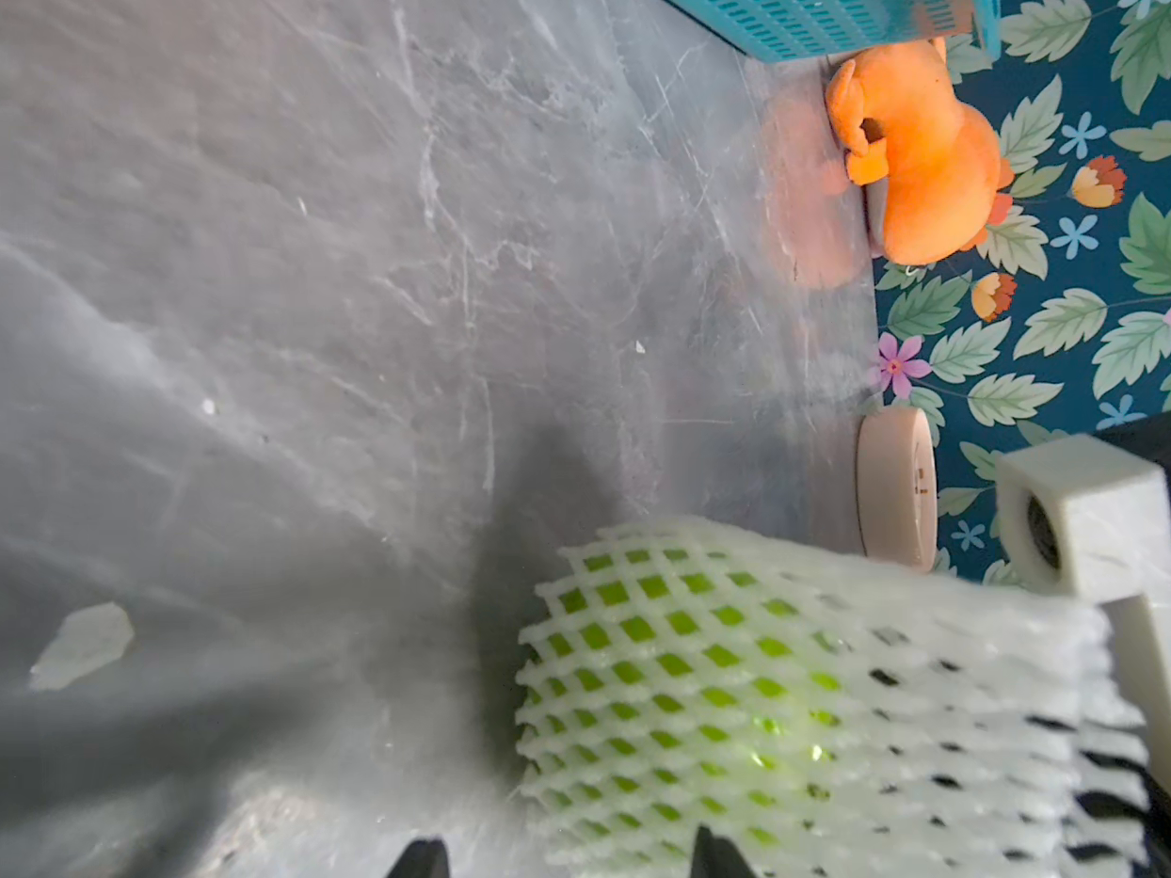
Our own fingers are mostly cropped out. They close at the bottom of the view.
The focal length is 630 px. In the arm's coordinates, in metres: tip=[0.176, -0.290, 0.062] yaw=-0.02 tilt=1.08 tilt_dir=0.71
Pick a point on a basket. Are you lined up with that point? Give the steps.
Basket: pixel (795, 2)
Where the gripper would land if lowered straight down: (367, 813)
Gap right in the image ~ 0.144 m
Gap up in the image ~ 0.263 m
Image right, in the arm's axes = (cos(yaw), sin(yaw)) = (cos(-0.02), sin(-0.02)) = (1.000, -0.020)
Image up, in the arm's axes = (-sin(yaw), cos(yaw)) = (0.020, 1.000)
Move = gap right * image right + gap up * image up = 0.144 * (1.000, -0.020) + 0.263 * (0.020, 1.000) = (0.149, 0.260) m
New position = tip + move = (0.176, -0.290) + (0.149, 0.260) = (0.325, -0.030) m
Length of the move = sqrt(0.149**2 + 0.260**2) = 0.300 m
Lined up (within 0.02 m)? 0.300 >= 0.02, so no
